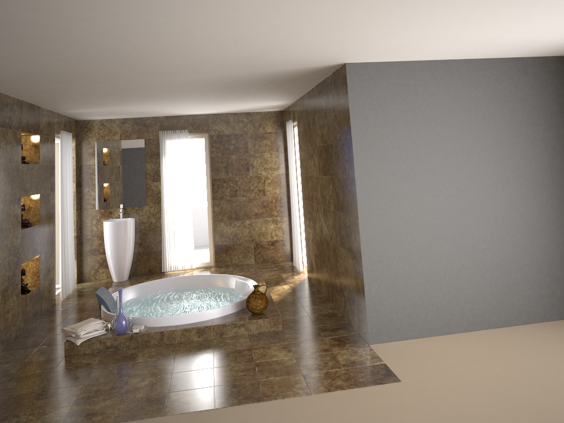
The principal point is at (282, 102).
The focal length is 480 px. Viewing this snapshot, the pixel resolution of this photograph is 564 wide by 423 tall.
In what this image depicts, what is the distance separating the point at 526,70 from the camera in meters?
4.72

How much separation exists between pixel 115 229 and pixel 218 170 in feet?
5.90

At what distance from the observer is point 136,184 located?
7659 mm

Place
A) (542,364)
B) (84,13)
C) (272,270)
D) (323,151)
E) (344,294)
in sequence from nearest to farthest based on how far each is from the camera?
(84,13), (542,364), (344,294), (323,151), (272,270)

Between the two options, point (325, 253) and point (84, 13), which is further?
point (325, 253)

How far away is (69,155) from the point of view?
6.98m

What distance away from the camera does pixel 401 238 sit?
4300 millimetres

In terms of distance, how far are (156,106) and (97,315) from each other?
106 inches

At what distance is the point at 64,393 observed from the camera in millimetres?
3584

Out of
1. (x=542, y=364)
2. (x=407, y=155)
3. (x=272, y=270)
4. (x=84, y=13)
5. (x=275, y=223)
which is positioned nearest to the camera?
(x=84, y=13)

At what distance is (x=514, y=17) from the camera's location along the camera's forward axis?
3.27 meters

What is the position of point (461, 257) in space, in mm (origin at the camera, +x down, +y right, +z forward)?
(1424, 1648, 4361)

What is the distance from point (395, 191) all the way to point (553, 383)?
69.3 inches

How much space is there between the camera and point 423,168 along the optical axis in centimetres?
442

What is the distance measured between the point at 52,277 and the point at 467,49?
5631mm

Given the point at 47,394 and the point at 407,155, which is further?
the point at 407,155

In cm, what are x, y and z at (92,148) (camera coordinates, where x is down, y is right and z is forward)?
(75, -305, 764)

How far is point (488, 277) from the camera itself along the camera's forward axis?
4.37m

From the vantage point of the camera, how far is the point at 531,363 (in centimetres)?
358

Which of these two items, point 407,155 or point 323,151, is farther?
point 323,151

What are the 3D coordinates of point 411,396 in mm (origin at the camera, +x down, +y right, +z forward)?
(1986, 872, 3213)

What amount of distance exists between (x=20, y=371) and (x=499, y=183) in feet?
15.0

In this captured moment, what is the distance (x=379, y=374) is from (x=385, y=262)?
0.94 meters
